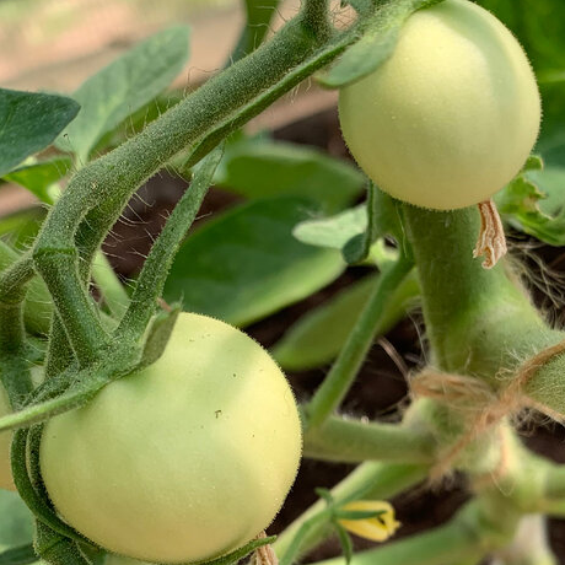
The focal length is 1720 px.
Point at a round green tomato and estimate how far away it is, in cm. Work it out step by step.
Pixel: (179, 450)
Opposite edges: (64, 518), (285, 382)
Apparent size = sqrt((285 - 64)^2 + (518 - 382)^2) = 259 px
True size: about 3.0 cm
Distance = focal length * true size / apparent size = 1720 * 3.0 / 259 = 19.9 cm
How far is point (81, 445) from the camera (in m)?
0.200
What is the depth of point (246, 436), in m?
0.203
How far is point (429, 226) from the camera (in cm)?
25.7
